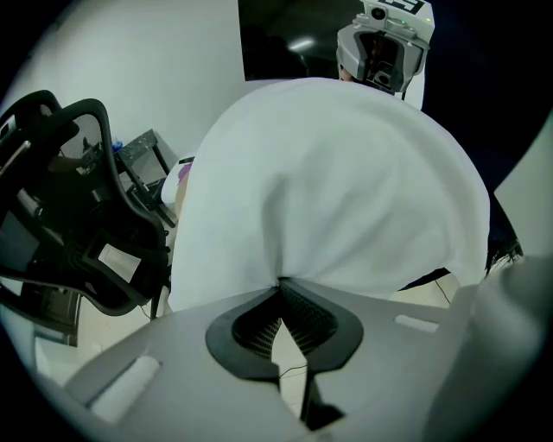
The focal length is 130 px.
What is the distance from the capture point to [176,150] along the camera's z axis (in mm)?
981

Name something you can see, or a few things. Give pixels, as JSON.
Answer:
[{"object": "cloth", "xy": [346, 172]}]

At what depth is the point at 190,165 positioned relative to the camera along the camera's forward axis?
83.8 cm

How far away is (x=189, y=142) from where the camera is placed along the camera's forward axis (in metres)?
0.972

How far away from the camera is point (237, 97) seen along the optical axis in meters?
0.825
